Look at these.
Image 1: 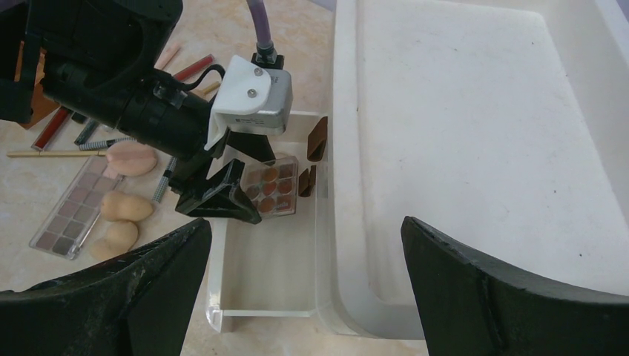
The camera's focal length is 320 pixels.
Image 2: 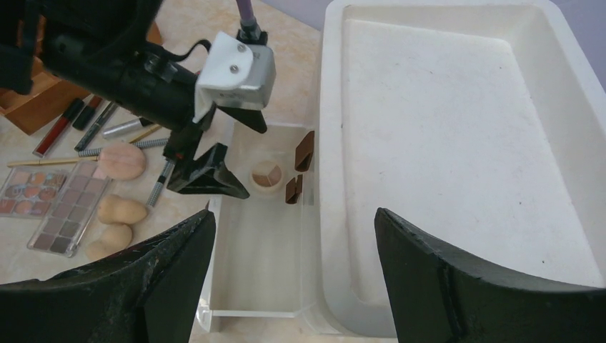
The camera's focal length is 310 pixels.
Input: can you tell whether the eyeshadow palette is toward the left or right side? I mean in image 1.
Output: Left
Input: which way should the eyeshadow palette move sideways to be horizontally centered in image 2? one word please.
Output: Right
